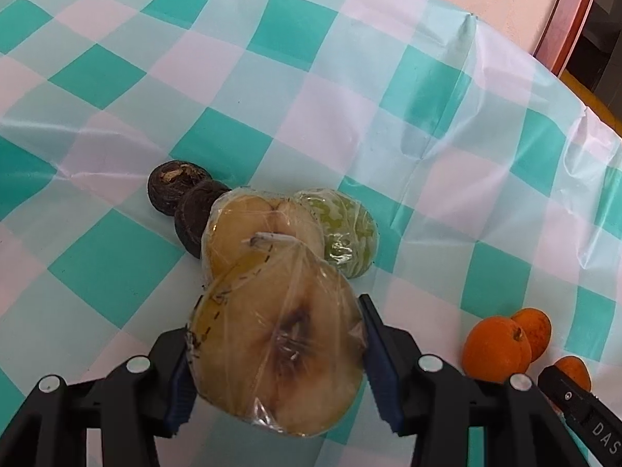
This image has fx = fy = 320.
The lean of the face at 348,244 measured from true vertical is 42°.
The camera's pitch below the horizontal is 43°.
